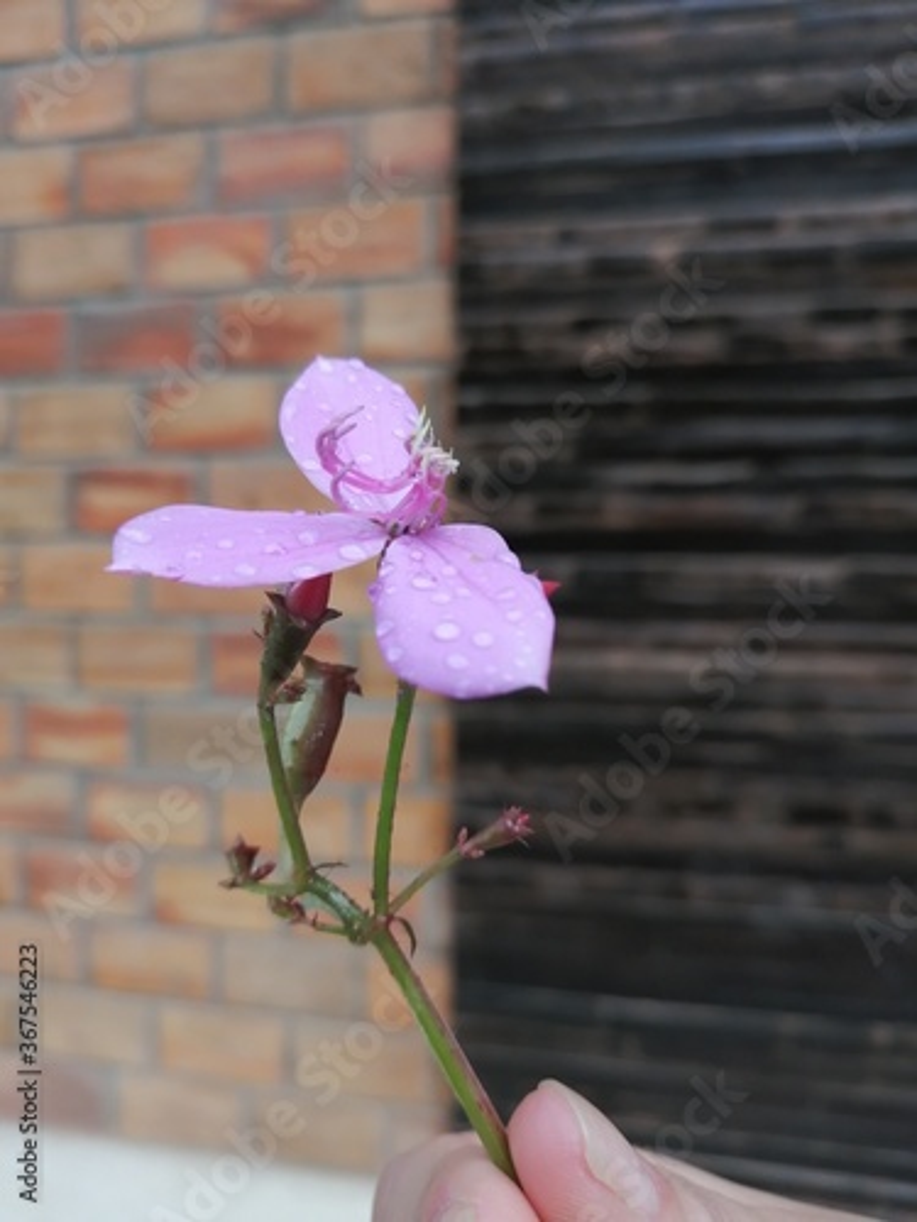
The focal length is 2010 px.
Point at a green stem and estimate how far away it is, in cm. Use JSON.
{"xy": [448, 1052], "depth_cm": 16.0}
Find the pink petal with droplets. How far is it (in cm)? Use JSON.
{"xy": [243, 546], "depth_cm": 15.2}
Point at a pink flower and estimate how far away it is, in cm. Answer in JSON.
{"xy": [375, 514], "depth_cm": 16.5}
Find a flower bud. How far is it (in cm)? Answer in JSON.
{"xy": [314, 724], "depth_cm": 16.1}
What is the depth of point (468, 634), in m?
0.142
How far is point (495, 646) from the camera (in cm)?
14.0
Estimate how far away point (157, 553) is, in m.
0.151
